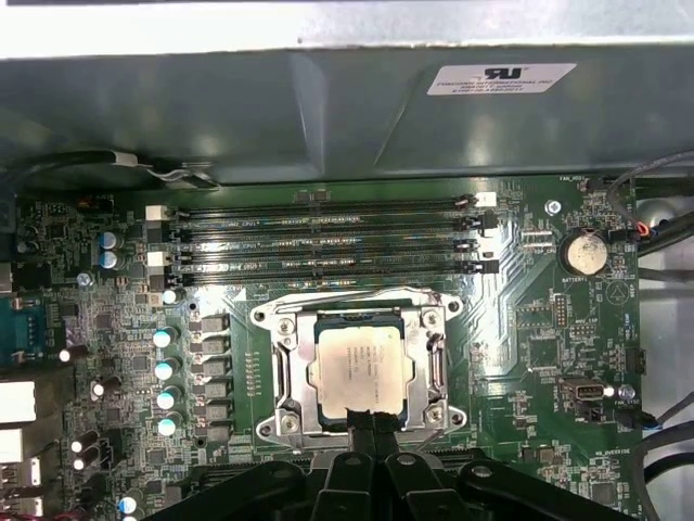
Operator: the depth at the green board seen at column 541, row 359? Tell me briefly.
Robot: Maybe 0.217 m.
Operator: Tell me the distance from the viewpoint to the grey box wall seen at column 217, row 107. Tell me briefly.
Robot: Approximately 0.114 m.
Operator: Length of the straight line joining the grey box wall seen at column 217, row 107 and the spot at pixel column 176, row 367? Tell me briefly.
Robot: ~0.139 m
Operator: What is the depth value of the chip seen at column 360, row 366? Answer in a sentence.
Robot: The chip seen at column 360, row 366 sits about 0.204 m away.
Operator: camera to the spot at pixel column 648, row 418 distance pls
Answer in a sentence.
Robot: It's roughly 0.204 m from the lens.
